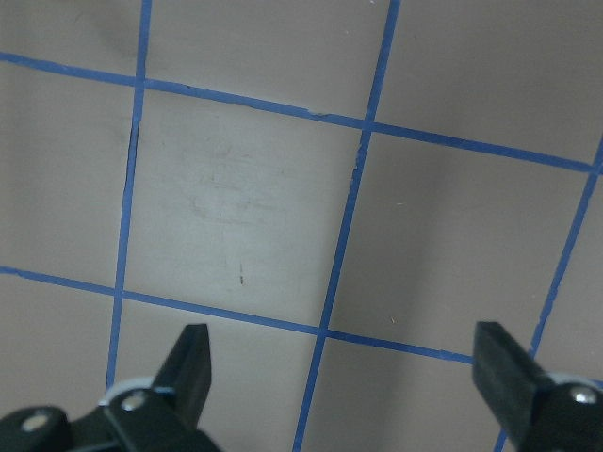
camera range to pixel (8, 202): 48.5 centimetres.
measured depth of pixel (459, 149): 45.2 centimetres.
pixel (567, 371) depth (from camera): 50.6 centimetres.
